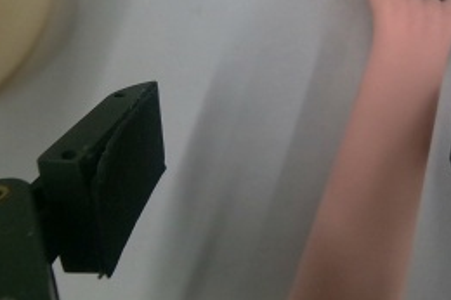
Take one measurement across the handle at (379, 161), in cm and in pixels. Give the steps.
Physical span ≈ 2.3 cm
Edge pixels: (339, 150), (424, 175)
Apparent span = √((424 - 339)² + (175 - 150)²) = 89 px
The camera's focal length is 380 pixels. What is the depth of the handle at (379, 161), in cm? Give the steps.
Distance = focal length × physical span / apparent span = 380 × 2.3 / 89 = 9.8 cm
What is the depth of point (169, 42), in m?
0.130
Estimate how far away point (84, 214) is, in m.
0.066
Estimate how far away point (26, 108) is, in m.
0.133
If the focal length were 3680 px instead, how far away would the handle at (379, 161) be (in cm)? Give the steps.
Distance = focal length × physical span / apparent span = 3680 × 2.3 / 89 = 95.1 cm
